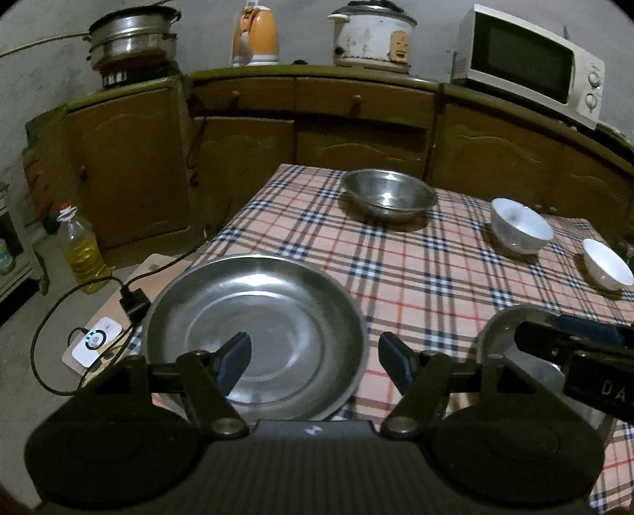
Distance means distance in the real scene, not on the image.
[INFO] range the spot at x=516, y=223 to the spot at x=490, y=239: 3 inches
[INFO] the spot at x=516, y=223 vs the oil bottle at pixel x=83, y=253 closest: The spot at x=516, y=223
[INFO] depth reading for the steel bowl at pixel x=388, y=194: 20 inches
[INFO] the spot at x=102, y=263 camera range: 35 inches
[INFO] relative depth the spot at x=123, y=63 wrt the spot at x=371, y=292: 11 inches
